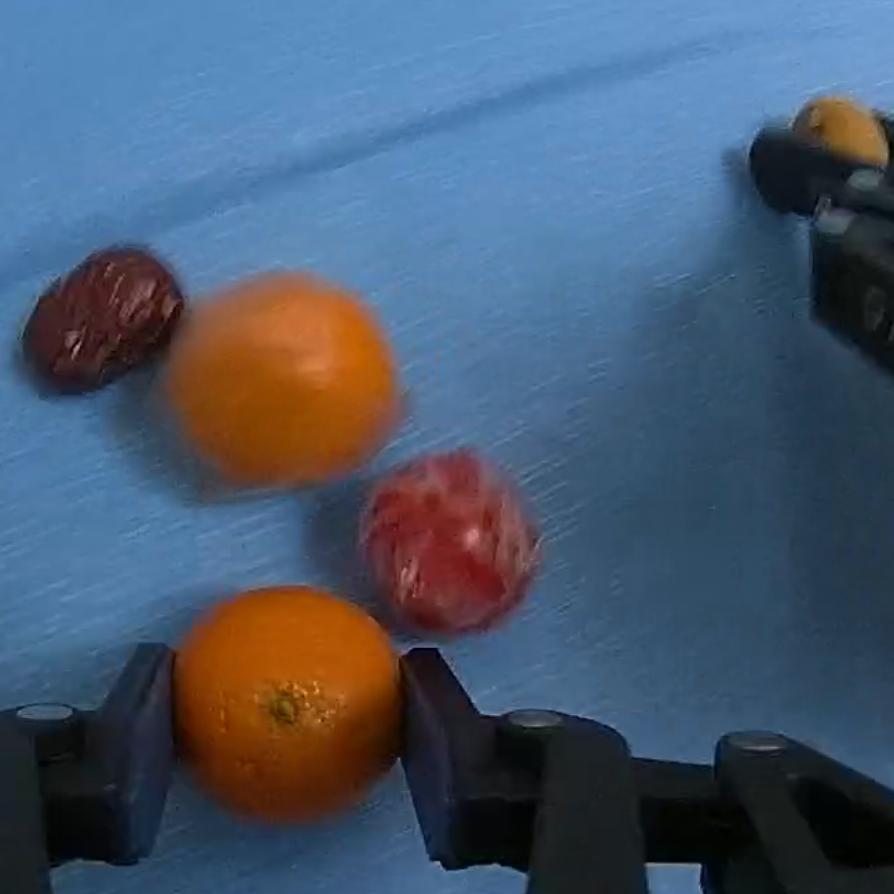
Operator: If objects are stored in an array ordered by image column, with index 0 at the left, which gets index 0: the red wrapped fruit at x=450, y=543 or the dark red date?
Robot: the dark red date
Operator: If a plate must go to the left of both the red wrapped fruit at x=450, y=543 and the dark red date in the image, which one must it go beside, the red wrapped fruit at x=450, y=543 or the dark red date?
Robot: the dark red date
